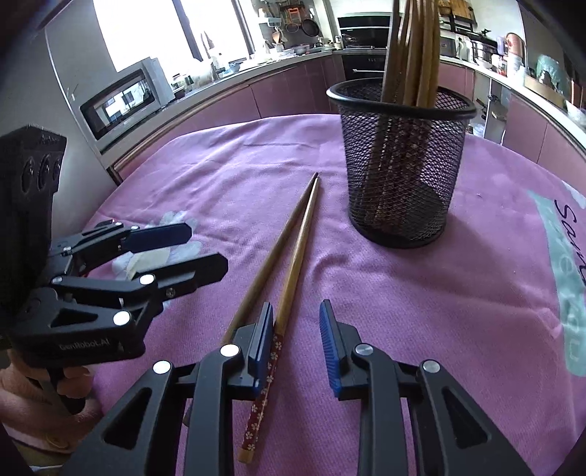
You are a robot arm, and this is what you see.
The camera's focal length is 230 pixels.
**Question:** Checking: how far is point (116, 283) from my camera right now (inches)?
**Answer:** Point (116, 283) sits about 3.2 in away.

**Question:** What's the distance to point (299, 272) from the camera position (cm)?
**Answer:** Roughly 14.5 cm.

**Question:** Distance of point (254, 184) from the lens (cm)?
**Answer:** Depth: 22.3 cm.

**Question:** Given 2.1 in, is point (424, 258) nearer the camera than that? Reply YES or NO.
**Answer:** NO.

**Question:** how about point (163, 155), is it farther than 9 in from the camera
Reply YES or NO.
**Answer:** YES.

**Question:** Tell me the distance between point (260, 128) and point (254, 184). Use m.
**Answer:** That's roughly 0.147 m.

